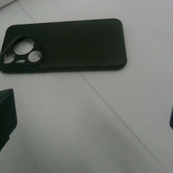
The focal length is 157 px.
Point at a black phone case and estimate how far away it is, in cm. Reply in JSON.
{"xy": [65, 45], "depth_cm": 20.4}
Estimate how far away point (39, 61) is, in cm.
19.3
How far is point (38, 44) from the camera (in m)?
0.207
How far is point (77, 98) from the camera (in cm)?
18.5
